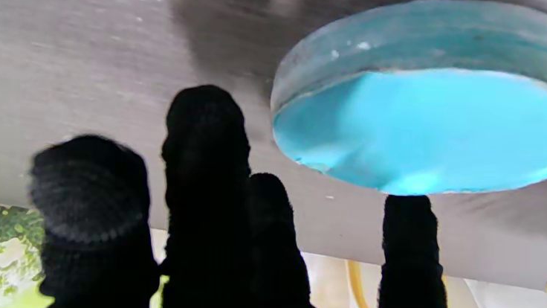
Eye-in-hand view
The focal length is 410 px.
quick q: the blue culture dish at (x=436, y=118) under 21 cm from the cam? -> yes
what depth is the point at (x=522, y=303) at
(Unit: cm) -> The depth is 48.2 cm.
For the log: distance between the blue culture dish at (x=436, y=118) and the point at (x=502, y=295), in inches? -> About 18.8 in apart.
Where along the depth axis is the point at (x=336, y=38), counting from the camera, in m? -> It's about 0.092 m away.
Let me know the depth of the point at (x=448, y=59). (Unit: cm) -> Estimated at 8.1 cm.
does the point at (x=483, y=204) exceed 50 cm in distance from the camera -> no
